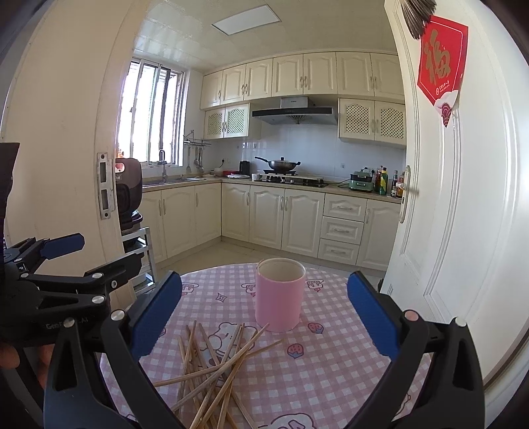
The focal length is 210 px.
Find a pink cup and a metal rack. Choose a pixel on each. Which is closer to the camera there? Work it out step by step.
Pink cup: pixel (287, 273), depth ≈ 34.2 cm
Metal rack: pixel (144, 282), depth ≈ 93.3 cm
Depths: 34.2 < 93.3
Closer: pink cup
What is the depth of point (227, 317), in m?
0.33
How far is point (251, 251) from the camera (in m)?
2.25
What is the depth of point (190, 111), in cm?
234.9
